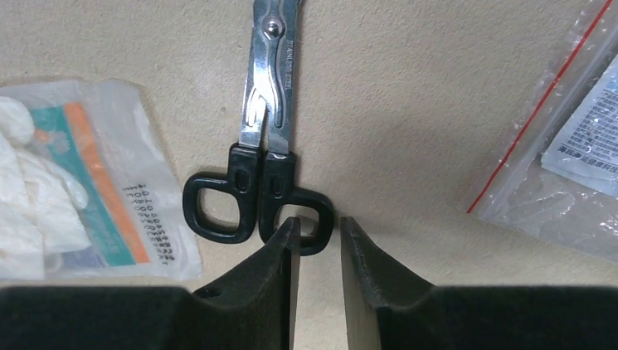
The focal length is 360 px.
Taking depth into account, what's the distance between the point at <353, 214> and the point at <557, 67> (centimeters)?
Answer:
9 centimeters
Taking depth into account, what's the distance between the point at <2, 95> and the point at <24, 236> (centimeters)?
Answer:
6 centimeters
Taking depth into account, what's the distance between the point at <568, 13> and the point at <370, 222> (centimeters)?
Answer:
10 centimeters
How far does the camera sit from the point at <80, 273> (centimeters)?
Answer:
19 centimeters
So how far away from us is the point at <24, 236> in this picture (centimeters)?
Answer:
17 centimeters
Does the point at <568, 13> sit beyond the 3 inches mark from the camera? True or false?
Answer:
true
